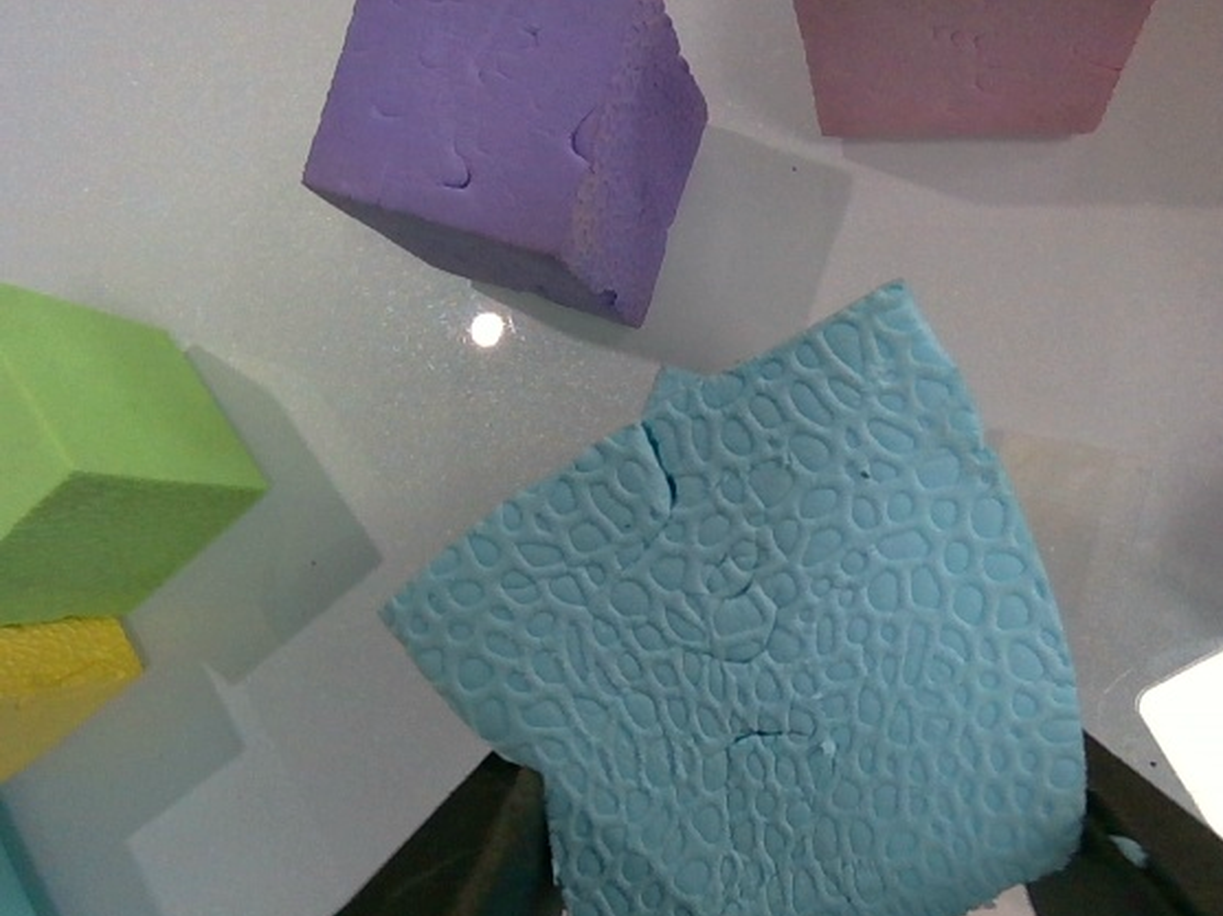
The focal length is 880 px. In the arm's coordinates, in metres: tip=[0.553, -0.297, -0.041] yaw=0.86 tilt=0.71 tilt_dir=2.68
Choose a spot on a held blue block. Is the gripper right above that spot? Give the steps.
Held blue block: pixel (771, 701)
Spot straight below the gripper: (777, 720)
Offset right in the image ≈ 0.002 m
Offset up in the image ≈ 0.003 m
Image right, in the arm's axes = (cos(yaw), sin(yaw)) = (cos(0.86), sin(0.86)) = (0.652, 0.758)
Image up, in the arm's axes = (-sin(yaw), cos(yaw)) = (-0.758, 0.652)
Move = offset right * image right + offset up * image up = 0.002 * (0.652, 0.758) + 0.003 * (-0.758, 0.652) = (-0.001, 0.003) m
Target = tip + move = (0.553, -0.297) + (-0.001, 0.003) = (0.552, -0.294) m
Distance to move = sqrt((-0.001)^2 + 0.003^2) = 0.003 m
Lined up (within 0.02 m)? 0.003 < 0.02, so yes
